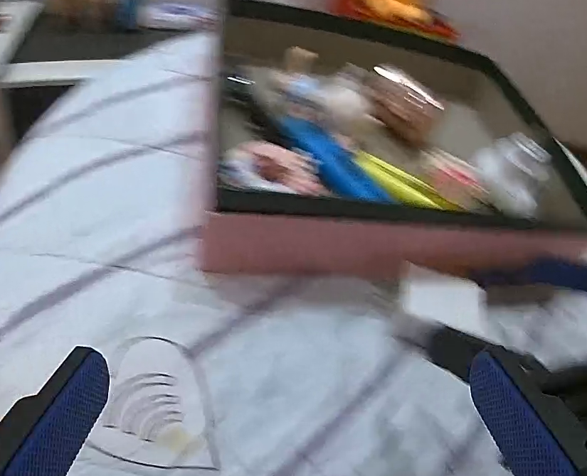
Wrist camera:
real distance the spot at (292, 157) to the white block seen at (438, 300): 120 millimeters
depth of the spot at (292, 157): 263 millimeters
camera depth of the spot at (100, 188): 240 millimeters
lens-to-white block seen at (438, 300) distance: 231 millimeters
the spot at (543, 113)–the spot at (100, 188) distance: 2102 millimeters
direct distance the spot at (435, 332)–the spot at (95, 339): 151 millimeters
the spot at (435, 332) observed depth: 175 millimeters
